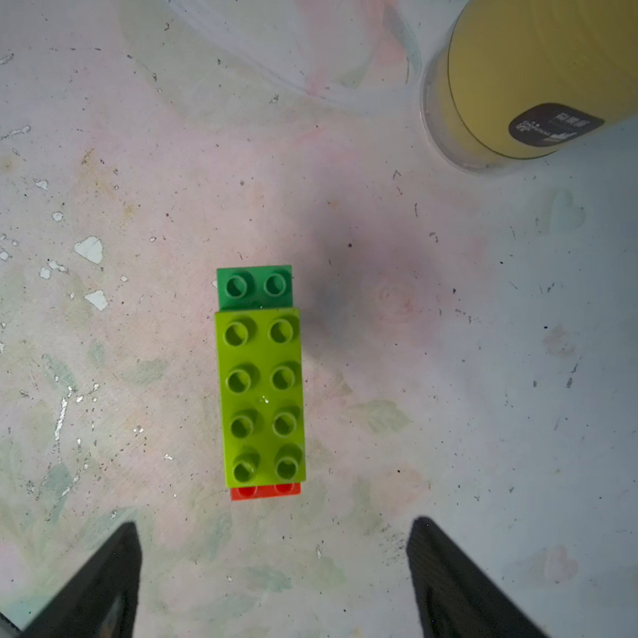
What's the straight-line gap from fingertip to the green brick at x=253, y=287?
(a) 0.029 m (b) 0.051 m (c) 0.089 m

(c)

